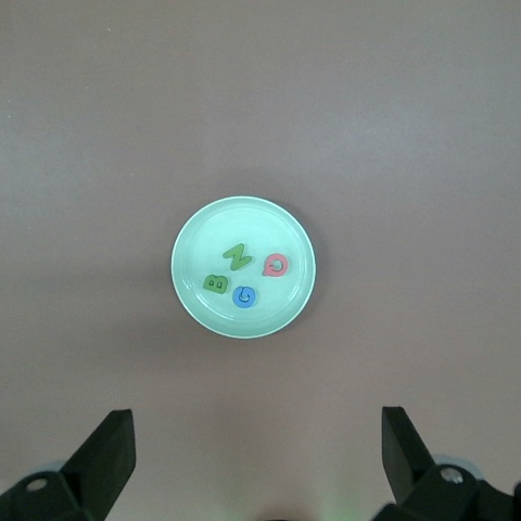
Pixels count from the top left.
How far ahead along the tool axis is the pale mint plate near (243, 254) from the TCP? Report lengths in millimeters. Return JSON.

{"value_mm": 438}

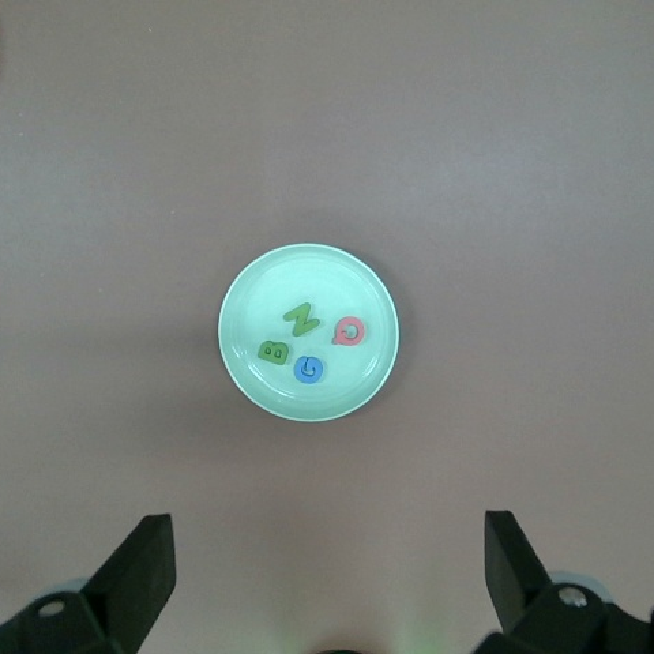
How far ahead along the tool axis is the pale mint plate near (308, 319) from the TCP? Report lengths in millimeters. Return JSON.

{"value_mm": 441}

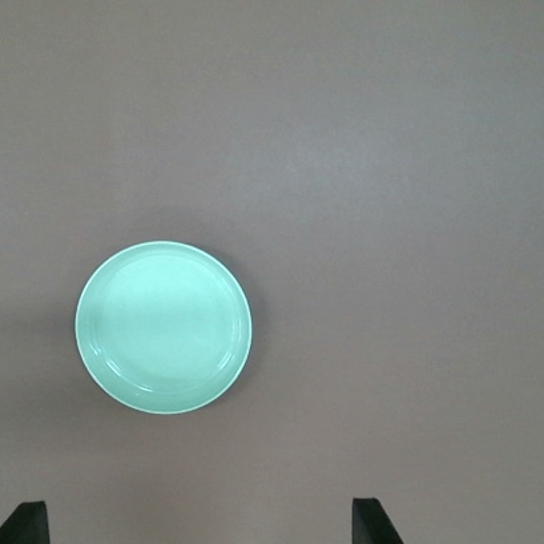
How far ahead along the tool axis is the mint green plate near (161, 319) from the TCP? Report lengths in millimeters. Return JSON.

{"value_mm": 440}

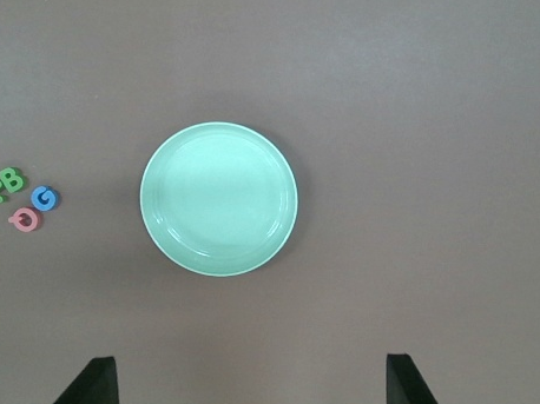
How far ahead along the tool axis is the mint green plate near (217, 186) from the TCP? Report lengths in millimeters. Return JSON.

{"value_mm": 436}

